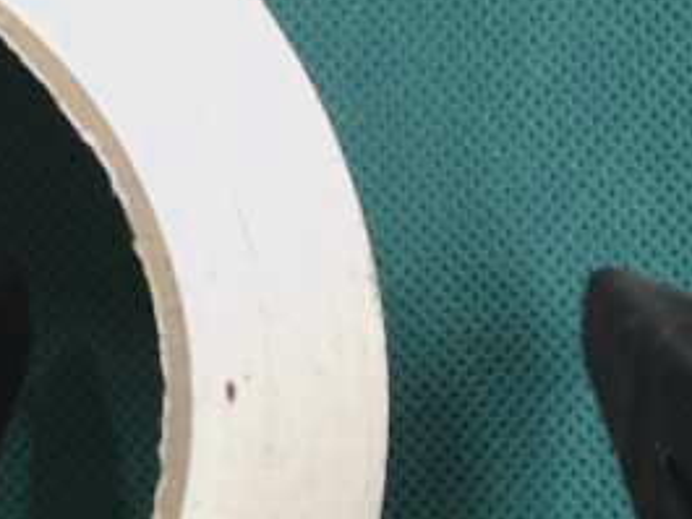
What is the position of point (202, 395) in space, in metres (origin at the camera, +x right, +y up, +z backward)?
(-0.009, -0.009, -0.105)

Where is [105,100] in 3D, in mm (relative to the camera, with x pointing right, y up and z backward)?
(-15, 10, -104)

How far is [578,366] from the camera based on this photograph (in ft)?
0.518

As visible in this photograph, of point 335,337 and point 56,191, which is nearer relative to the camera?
point 335,337

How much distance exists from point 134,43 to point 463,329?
60 mm

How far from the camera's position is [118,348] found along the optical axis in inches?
6.03

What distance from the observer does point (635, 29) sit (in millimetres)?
157

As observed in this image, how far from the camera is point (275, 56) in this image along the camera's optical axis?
109 mm

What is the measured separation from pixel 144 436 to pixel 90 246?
0.018m

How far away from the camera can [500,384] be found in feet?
0.516

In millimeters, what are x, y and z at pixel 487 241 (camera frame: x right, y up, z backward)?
(13, 2, -157)

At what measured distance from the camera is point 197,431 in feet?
0.346

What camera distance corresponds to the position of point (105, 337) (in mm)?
153

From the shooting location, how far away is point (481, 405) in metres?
0.157

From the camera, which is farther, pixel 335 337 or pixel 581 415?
pixel 581 415

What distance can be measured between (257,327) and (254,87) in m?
0.016

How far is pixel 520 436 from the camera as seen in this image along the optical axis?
15.8cm

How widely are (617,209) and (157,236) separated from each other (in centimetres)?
6.5
